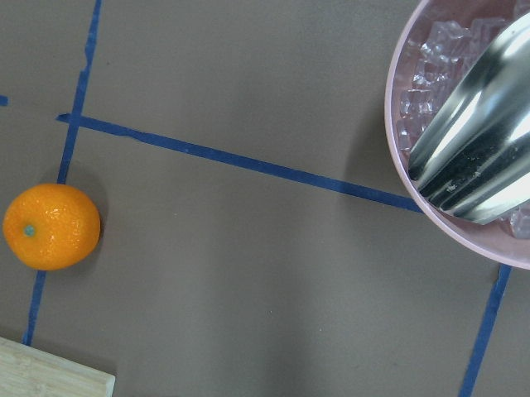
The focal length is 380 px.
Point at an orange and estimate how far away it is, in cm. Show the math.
Location: (52, 223)
Edges: (32, 187), (71, 264)
Size in the image = sqrt((71 - 32)^2 + (264 - 187)^2) = 86 px
Real size ≈ 7.2 cm
Depth = focal length * real size / size in the image = 380 * 7.2 / 86 = 31.8 cm
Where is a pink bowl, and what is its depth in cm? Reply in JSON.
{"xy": [489, 240], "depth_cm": 26.0}
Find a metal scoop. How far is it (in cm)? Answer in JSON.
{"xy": [469, 159], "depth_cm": 25.1}
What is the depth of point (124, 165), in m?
0.356
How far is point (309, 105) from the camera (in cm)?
33.1
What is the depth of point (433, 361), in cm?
32.9
